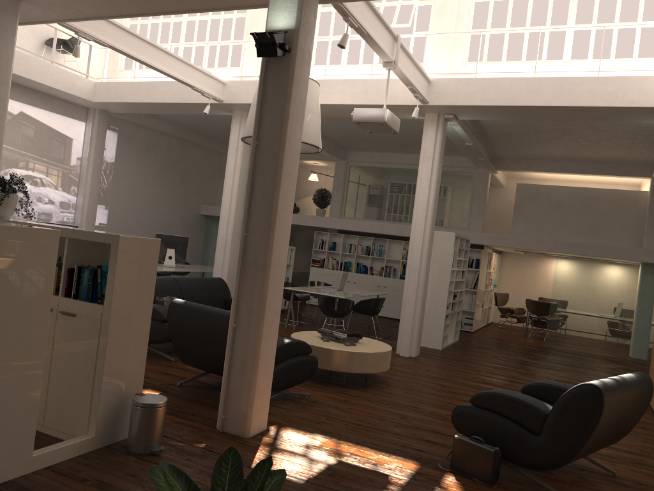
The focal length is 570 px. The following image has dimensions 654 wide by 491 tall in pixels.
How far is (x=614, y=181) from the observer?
62.0 feet

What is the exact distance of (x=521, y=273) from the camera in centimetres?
2056

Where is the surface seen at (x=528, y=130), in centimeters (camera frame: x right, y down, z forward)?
(475, -272, 1334)

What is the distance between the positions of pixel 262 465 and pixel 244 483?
0.15 metres

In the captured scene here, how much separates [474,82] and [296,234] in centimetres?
1464

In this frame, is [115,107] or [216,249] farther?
[115,107]

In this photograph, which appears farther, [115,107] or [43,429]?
[115,107]

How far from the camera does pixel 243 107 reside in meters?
13.1

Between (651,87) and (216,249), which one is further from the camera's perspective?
(216,249)

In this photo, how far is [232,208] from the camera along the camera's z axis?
44.4 feet

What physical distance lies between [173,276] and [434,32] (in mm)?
12101

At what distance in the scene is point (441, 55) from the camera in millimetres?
11926

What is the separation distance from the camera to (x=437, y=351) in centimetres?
1262

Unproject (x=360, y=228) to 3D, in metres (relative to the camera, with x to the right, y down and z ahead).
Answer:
(1.07, -0.54, 18.01)

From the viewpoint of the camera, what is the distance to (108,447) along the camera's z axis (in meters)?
5.11

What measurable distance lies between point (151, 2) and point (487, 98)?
6.08 metres

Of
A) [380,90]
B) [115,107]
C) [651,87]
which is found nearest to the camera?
[651,87]

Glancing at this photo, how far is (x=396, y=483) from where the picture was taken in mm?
5093

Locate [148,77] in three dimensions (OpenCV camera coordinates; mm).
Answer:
(-4387, -4120, 13919)

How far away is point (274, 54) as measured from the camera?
5624 millimetres

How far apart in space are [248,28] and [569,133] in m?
8.11

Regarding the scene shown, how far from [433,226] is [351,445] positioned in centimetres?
667

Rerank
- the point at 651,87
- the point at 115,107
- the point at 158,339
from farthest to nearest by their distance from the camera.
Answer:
the point at 115,107 > the point at 651,87 > the point at 158,339
